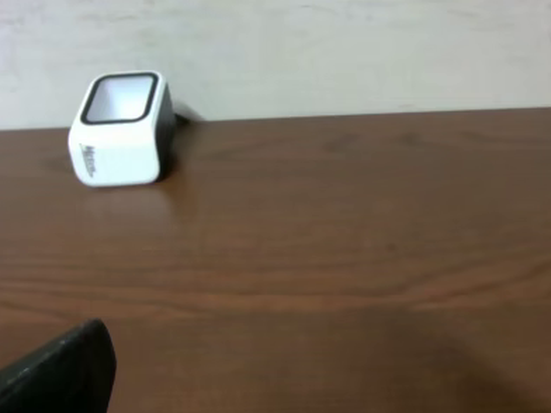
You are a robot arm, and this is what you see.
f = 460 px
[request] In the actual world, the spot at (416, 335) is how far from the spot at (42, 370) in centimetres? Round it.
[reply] 26
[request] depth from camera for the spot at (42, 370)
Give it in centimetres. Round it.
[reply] 8
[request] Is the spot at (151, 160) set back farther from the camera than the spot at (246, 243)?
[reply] Yes.
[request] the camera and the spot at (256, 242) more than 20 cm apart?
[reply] Yes.
